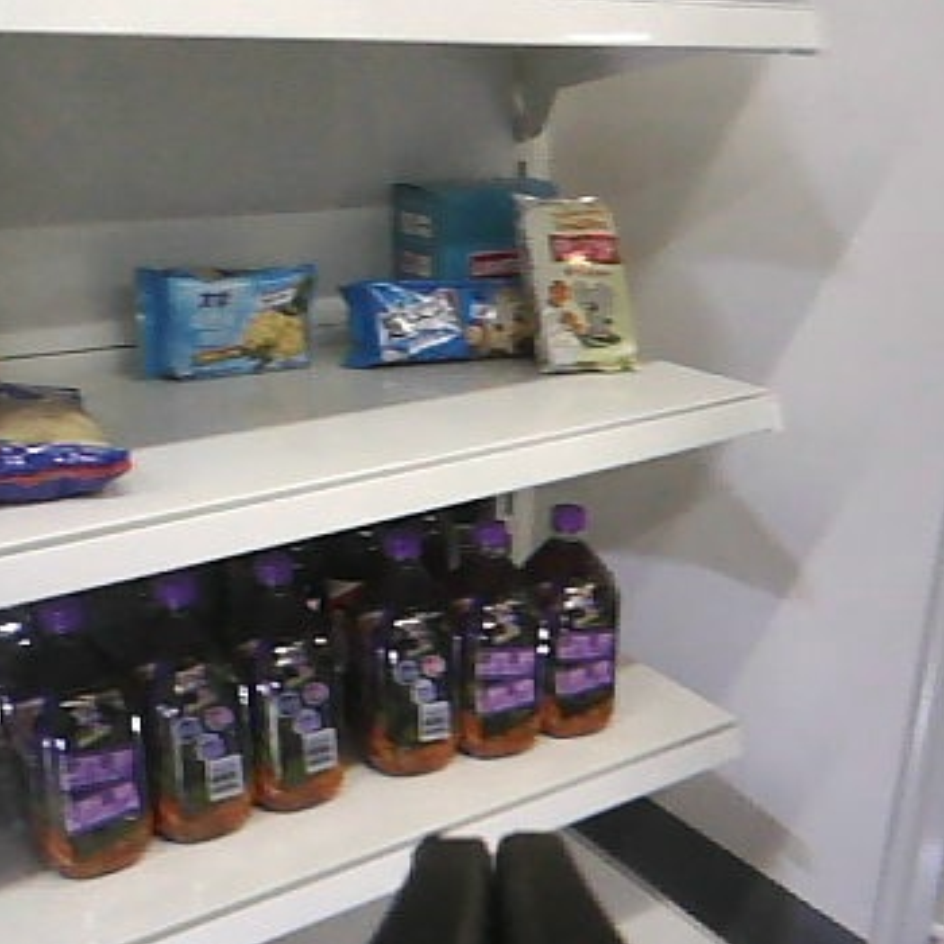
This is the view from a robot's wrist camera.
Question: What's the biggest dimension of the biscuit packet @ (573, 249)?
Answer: 14.0 cm

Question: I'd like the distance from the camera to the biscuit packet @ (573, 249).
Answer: 109.9 cm

